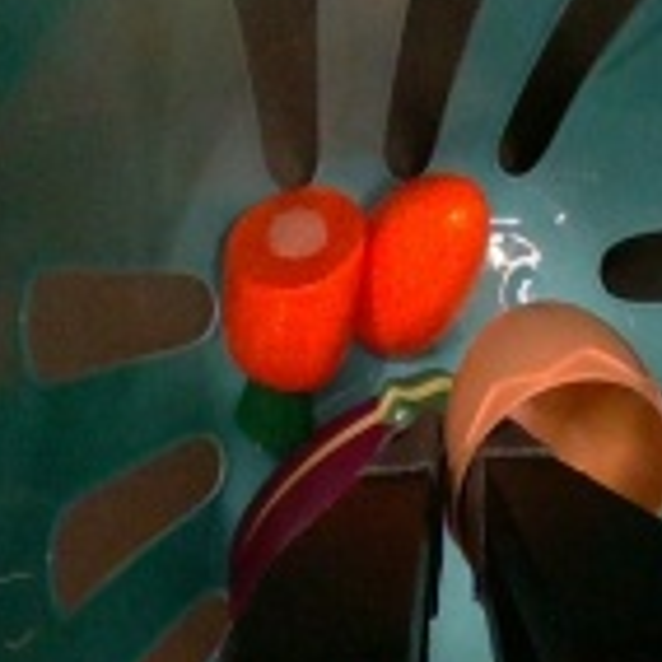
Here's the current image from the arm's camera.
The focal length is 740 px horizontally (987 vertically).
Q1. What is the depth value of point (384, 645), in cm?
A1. 7.4cm

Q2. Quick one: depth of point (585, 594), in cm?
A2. 7.8cm

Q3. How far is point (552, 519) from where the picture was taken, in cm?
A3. 9.4cm

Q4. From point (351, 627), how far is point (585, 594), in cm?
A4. 2.6cm

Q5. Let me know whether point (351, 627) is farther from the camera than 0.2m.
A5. nope

